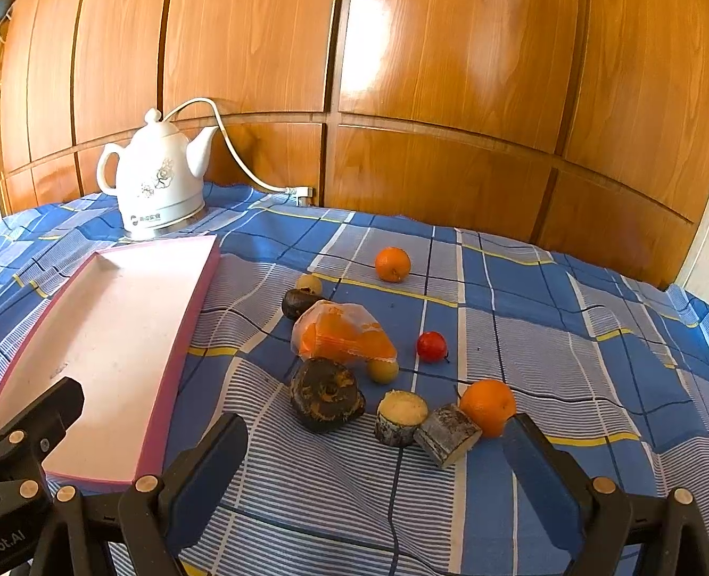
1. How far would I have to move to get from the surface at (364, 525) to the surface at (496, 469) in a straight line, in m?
About 0.101 m
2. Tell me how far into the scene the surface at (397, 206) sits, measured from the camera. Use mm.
About 555 mm
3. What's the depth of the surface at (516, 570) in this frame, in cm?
About 11.5 cm
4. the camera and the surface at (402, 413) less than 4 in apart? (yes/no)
No
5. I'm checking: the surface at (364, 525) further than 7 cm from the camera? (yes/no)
Yes
